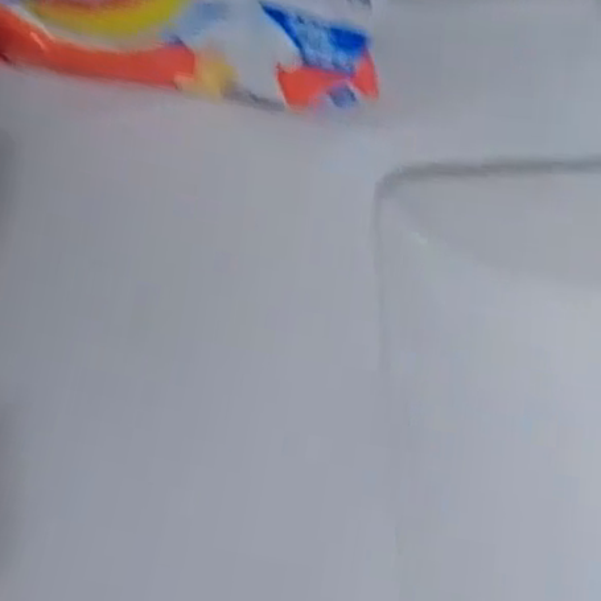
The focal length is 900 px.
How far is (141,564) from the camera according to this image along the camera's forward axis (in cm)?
36.9

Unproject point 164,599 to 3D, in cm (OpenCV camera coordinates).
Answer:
(-5.2, 11.5, 37.0)

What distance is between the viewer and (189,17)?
14.75 inches

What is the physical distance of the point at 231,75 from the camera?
1.295 ft

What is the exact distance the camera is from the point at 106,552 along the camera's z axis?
364 millimetres

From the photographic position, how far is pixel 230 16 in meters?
0.37

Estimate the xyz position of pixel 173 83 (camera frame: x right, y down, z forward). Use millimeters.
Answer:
(-57, -98, 401)

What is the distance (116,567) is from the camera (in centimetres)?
36.5

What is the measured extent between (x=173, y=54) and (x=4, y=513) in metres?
0.20

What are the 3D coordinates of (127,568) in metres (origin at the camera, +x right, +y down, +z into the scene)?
(-0.066, 0.102, 0.367)

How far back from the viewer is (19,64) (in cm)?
41.8

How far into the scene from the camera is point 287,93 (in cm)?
38.5

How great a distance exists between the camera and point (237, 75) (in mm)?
391
